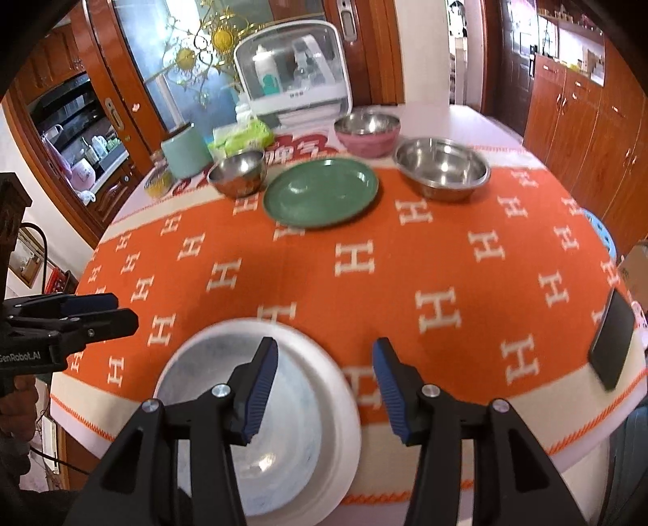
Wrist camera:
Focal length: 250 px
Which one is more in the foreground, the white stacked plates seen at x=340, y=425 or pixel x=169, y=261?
The white stacked plates seen at x=340, y=425
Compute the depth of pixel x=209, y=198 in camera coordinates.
~43.6 centimetres
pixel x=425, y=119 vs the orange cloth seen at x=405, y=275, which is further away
Pixel x=425, y=119
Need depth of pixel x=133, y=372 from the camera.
~24.8 centimetres
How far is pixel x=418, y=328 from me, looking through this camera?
~22.8 centimetres
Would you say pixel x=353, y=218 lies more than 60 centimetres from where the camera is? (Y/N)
N
